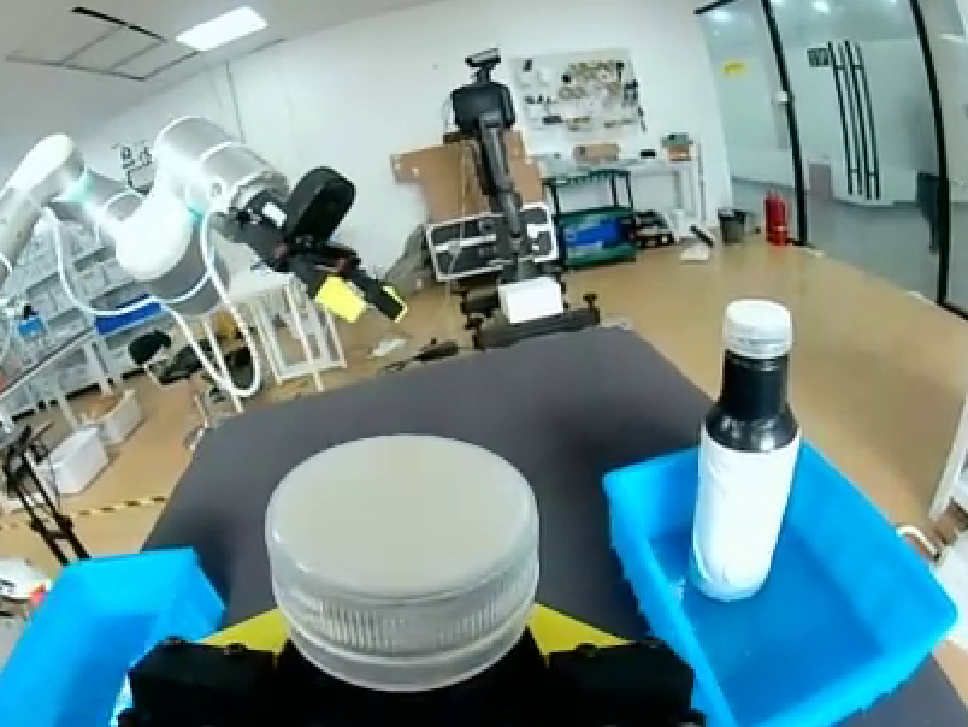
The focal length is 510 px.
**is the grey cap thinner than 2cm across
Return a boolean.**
False

